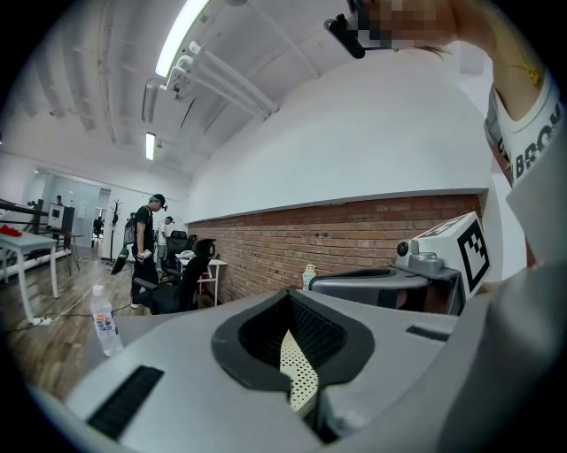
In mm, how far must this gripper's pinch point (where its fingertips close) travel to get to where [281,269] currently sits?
1152

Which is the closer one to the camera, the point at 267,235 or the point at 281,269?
the point at 281,269

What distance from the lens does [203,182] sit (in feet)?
9.528

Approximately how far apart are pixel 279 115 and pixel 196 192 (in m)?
3.026

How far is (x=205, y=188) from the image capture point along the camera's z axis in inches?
106.65

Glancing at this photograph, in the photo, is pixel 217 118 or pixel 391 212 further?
pixel 217 118

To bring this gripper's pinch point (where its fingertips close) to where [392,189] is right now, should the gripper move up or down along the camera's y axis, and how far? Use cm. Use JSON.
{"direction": "up", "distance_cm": 25.2}

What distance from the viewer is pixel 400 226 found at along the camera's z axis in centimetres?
67.5

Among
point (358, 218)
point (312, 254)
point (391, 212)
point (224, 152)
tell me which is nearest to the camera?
point (391, 212)

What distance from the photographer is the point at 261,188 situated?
4.455 ft

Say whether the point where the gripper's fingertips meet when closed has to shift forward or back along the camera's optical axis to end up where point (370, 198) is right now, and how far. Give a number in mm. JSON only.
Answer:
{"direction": "forward", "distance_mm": 649}

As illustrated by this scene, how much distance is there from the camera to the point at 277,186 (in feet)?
3.978

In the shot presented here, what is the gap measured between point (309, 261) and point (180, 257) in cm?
181.2

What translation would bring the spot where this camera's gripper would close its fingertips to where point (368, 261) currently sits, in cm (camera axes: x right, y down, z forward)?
(53.3, 18.6, 66.1)

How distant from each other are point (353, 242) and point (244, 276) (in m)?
1.267

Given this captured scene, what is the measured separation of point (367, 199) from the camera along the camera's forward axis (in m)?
0.780

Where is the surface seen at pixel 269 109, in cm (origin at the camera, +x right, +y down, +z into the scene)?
(-19.9, -154.6, 145.6)

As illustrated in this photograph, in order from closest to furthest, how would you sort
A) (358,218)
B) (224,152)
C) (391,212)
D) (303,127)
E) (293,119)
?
(391,212)
(358,218)
(303,127)
(293,119)
(224,152)

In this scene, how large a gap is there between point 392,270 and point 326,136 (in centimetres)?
115.5

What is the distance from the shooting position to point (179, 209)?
3.718 metres

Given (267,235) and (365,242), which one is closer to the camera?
(365,242)

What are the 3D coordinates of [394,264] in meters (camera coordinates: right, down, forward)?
(0.146, 0.053, 0.145)

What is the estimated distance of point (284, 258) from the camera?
3.919ft

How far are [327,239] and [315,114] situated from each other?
1179 millimetres

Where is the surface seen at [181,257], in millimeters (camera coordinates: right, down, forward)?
(-1520, 477, 1654)

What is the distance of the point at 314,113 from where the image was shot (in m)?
1.068

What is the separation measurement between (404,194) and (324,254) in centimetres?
66.5
